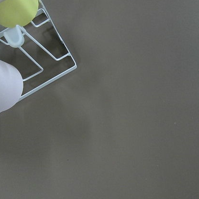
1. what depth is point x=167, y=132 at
roughly 38.9 cm
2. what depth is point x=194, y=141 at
roughly 38.6 cm
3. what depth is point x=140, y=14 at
roughly 42.1 cm
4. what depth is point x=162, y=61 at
roughly 40.8 cm
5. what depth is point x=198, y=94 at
roughly 39.8 cm
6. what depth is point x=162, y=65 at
roughly 40.7 cm
